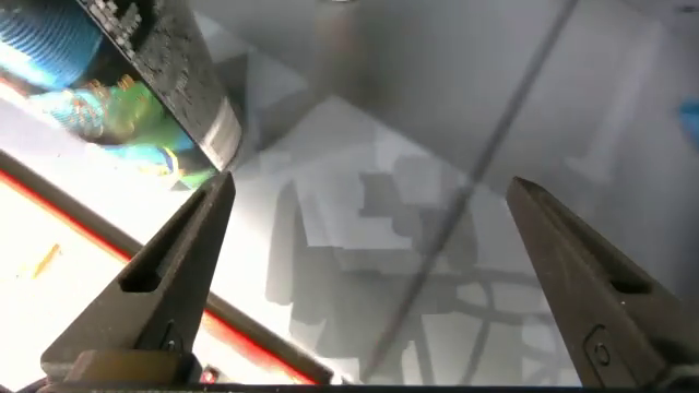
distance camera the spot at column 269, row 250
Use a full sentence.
In camera coordinates, the spot at column 269, row 250 has a depth of 6.9 in.

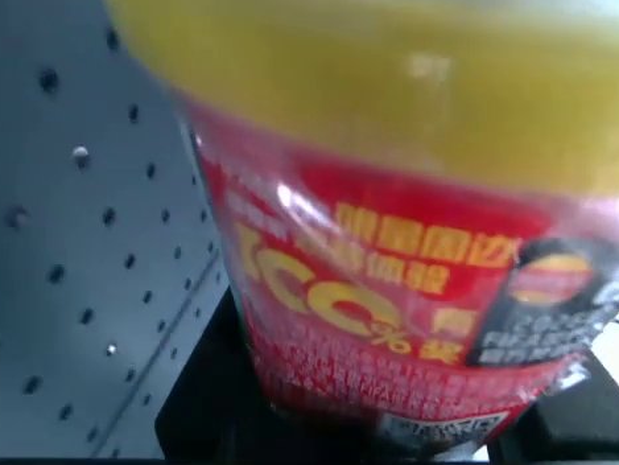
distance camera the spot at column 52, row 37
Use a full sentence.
In camera coordinates, the spot at column 52, row 37 has a depth of 4.1 in.

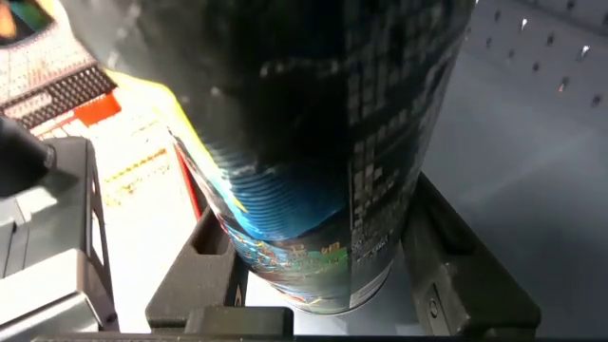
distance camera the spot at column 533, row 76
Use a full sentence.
In camera coordinates, the spot at column 533, row 76 has a depth of 9.7 in.

